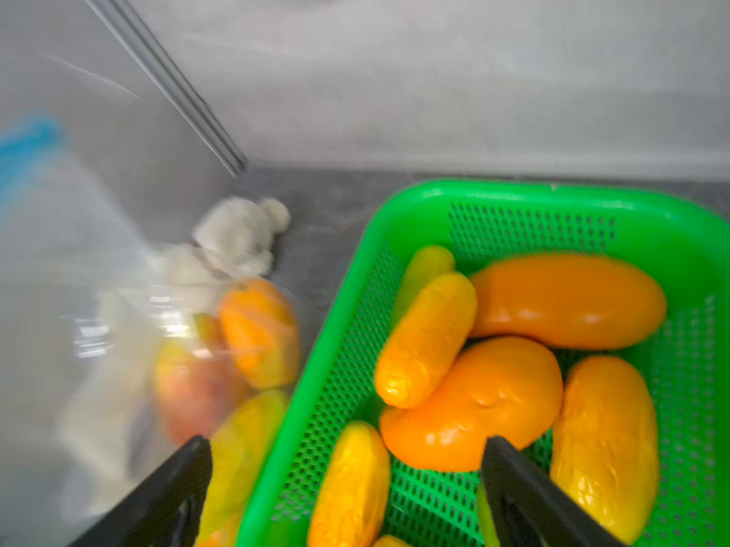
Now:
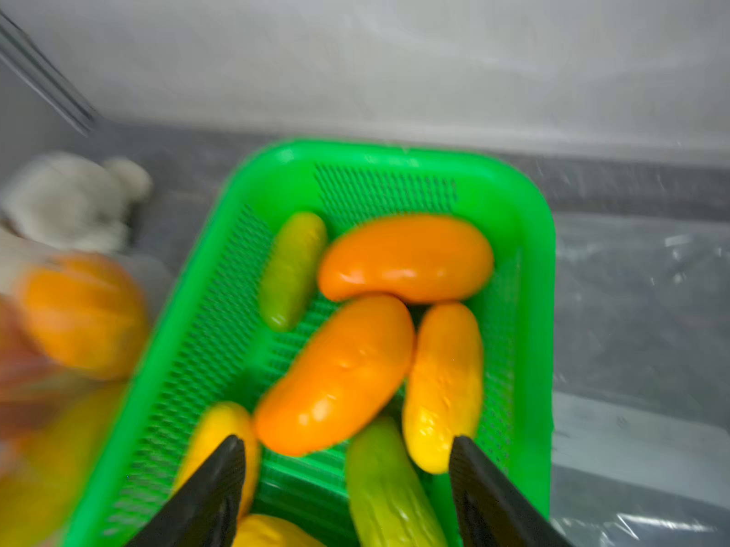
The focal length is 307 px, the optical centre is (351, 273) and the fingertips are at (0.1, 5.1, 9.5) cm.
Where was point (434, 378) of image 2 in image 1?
[592, 440]
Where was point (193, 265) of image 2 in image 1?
[341, 293]
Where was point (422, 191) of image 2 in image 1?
[571, 229]
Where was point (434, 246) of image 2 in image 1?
[587, 288]
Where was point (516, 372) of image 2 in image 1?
[719, 450]
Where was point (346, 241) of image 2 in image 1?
[481, 277]
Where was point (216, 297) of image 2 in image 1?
[358, 323]
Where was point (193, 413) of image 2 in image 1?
[334, 427]
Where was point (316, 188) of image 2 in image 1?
[447, 224]
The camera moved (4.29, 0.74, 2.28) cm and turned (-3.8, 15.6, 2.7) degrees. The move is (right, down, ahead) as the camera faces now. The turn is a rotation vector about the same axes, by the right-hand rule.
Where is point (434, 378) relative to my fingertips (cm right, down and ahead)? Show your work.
Match in image 1: (592, 440)
Lens distortion: small
Corrected for the turn = (592, 440) rotated by (3.8, -15.6, -2.7) degrees = (479, 385)
Disparity in x = 479 - 434 = 45 px
Pixels from centre = 479 - 351 = 128 px
Depth = (focal length * move right - pixels from centre * move ahead) / disparity = (307 * 4.29 - 128 * 2.28) / 45 = (1317.03 - 291.84) / 45 = 1025.19 / 45 = 22.8 cm
Right of the camera: about 6.2 cm
Down from the camera: about 7.3 cm
Offset = (right, down, depth) - fingertips = (6.2, 7.3, 22.8) - (0.1, 5.1, 9.5) = (6.1, 2.2, 13.3) cm
If I closed now, would that point be between the fingertips? no
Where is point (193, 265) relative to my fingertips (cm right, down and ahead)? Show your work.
Match in image 1: (341, 293)
Lens distortion: small
Corrected for the turn = (341, 293) rotated by (3.8, -15.6, -2.7) degrees = (255, 275)
Disparity in x = 255 - 193 = 62 px
Pixels from centre = 255 - 351 = -96 px
Depth = (focal length * move right - pixels from centre * move ahead) / disparity = (307 * 4.29 - (-96) * 2.28) / 62 = (1317.03 - (-218.88)) / 62 = 1535.91 / 62 = 24.8 cm
Right of the camera = (x - centre x) * depth / focal length = (193 - 351) * 24.8 / 307 = -12.8 cm
Down from the camera = (y - centre y) * depth / focal length = (265 - 273) * 24.8 / 307 = -0.6 cm
Offset = (right, down, depth) - fingertips = (-12.8, -0.6, 24.8) - (0.1, 5.1, 9.5) = (-12.9, -5.7, 15.3) cm
If I closed now, would that point be between the fingertips? no
